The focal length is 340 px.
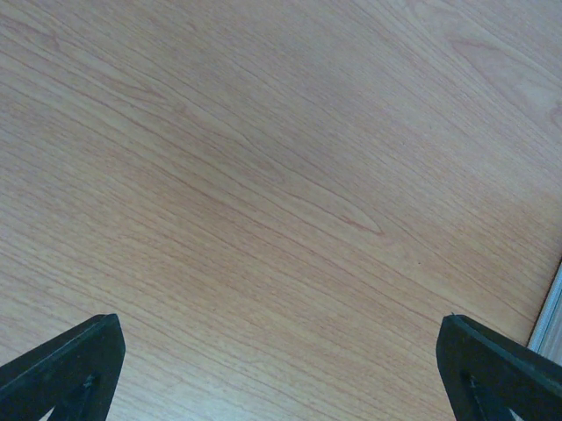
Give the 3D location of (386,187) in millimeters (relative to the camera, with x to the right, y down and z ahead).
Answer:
(74, -17, 233)

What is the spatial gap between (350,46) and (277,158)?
0.101m

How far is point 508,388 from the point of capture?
66 mm

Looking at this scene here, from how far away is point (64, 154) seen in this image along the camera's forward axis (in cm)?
18.2

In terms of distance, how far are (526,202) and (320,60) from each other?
0.634ft

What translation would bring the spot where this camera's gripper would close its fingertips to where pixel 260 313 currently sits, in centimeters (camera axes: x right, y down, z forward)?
(-1.1, 2.4, 10.4)

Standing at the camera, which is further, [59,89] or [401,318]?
[401,318]

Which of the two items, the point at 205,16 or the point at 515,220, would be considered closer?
the point at 205,16

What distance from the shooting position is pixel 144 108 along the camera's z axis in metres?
0.197

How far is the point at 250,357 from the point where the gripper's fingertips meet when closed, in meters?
0.111

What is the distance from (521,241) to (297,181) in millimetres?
183

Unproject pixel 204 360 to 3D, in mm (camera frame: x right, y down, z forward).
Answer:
(-40, 81, 187)

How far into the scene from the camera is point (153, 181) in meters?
0.193

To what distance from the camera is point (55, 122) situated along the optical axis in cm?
18.3

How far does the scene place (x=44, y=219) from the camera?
175 millimetres

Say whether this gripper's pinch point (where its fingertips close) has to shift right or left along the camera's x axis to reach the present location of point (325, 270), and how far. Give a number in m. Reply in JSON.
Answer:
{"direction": "right", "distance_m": 0.029}

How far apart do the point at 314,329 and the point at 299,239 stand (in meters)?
0.055

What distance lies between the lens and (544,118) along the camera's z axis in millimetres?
283

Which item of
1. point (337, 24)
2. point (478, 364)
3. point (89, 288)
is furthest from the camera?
point (337, 24)

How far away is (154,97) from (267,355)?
0.163 meters

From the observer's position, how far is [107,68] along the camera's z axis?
0.637 ft

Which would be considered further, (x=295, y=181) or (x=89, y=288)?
(x=295, y=181)

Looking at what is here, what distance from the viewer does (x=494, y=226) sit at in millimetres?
254

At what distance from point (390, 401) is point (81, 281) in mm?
195

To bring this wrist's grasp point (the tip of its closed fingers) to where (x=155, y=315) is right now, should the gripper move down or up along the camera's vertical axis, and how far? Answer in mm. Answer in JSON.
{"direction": "down", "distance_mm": 21}

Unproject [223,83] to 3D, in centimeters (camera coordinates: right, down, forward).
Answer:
(-3.4, -8.0, 21.2)

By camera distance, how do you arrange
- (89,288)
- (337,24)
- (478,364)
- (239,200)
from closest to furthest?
(478,364), (89,288), (239,200), (337,24)
